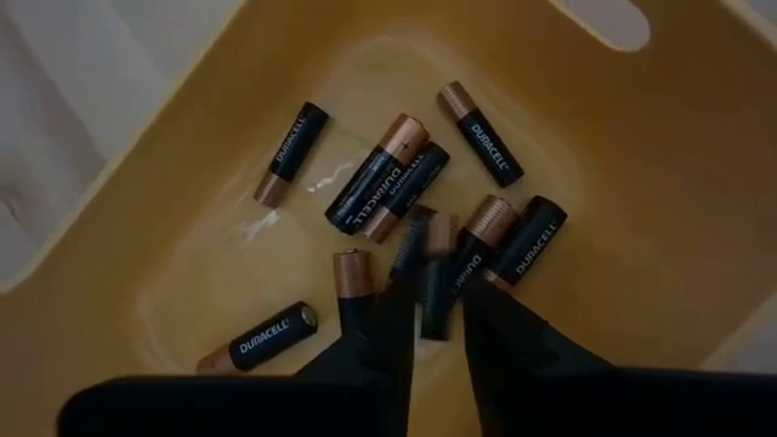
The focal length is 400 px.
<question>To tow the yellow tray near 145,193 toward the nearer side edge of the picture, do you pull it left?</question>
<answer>yes</answer>
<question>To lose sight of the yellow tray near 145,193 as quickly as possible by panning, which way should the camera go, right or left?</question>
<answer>right</answer>
